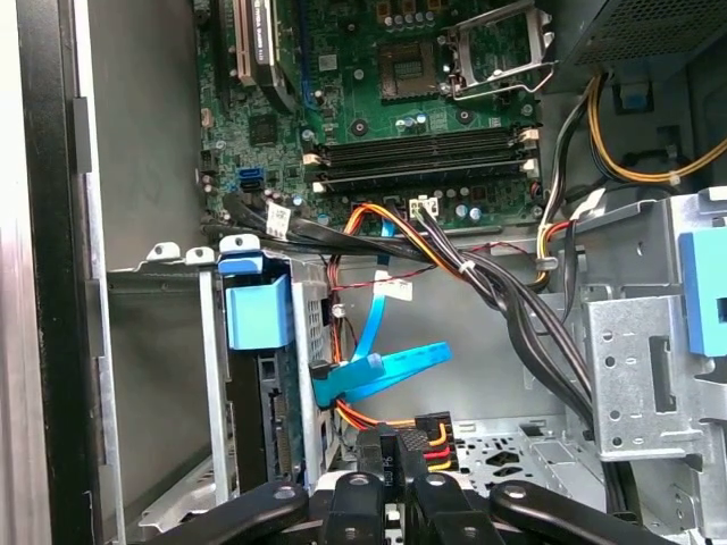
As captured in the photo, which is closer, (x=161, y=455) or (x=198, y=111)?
(x=161, y=455)

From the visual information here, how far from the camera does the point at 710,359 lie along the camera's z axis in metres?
0.17

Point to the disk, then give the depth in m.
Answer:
[269,419], 0.193 m

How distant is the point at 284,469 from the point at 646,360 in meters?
0.15

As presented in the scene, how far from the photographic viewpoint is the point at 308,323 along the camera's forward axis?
20.6cm

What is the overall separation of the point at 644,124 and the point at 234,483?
1.133 ft

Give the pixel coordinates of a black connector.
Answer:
[432, 427]

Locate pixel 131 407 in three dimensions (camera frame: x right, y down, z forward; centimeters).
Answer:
(-12.0, 6.8, 23.4)

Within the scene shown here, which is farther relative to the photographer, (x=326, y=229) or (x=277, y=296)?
(x=326, y=229)

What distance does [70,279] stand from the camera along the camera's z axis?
0.18 metres

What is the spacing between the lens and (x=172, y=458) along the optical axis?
262 millimetres

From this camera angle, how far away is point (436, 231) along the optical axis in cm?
27.2

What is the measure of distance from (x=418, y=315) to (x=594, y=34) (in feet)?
0.68

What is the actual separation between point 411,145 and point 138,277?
0.649 feet

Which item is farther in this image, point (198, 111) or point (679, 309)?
point (198, 111)

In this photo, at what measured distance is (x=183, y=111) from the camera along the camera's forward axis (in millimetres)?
320

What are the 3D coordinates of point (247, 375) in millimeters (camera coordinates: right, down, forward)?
(-49, 42, 194)

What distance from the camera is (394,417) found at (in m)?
0.34

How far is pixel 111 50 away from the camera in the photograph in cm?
24.3
